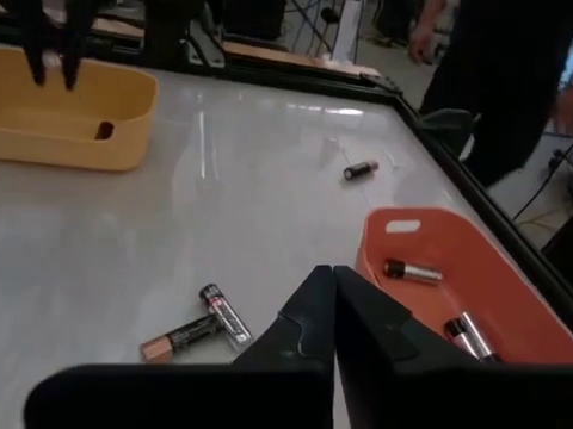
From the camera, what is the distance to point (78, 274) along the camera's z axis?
26.2 centimetres

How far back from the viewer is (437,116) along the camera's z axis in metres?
0.561

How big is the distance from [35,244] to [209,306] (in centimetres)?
13.4

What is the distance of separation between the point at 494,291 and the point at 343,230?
5.30 inches

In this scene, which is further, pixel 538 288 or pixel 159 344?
pixel 538 288

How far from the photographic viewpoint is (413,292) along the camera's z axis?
0.315 meters

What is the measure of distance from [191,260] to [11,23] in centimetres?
46.2

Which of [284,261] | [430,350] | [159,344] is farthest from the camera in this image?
[284,261]

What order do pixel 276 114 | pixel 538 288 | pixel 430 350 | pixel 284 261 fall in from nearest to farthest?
1. pixel 430 350
2. pixel 284 261
3. pixel 538 288
4. pixel 276 114

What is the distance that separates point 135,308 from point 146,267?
0.035m

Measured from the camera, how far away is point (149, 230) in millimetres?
308

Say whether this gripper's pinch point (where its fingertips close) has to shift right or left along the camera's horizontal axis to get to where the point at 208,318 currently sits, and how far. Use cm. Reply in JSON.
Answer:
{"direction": "left", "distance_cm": 6.2}

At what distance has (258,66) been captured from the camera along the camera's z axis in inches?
24.19

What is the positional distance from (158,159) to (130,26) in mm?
343

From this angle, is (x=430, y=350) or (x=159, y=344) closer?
(x=430, y=350)

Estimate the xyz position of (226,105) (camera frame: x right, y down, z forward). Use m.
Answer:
(-0.078, -0.141, 0.505)

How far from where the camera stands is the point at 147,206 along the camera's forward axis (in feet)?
1.080

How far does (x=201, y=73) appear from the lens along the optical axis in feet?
1.834

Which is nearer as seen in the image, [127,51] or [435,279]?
[435,279]

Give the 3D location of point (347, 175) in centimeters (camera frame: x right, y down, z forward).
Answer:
(6.9, -4.3, 43.2)

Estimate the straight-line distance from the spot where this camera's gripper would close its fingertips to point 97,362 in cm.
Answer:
17.7

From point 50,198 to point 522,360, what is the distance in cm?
37.2

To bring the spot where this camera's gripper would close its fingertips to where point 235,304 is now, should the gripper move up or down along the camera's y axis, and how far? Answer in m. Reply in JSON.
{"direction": "down", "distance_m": 0.044}

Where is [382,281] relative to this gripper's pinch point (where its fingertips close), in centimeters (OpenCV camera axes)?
(6.7, 3.6, 20.7)

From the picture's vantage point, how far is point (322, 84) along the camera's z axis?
2.006 feet

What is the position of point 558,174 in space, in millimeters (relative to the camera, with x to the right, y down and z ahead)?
(1973, -291, 2769)

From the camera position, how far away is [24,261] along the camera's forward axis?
0.857 ft
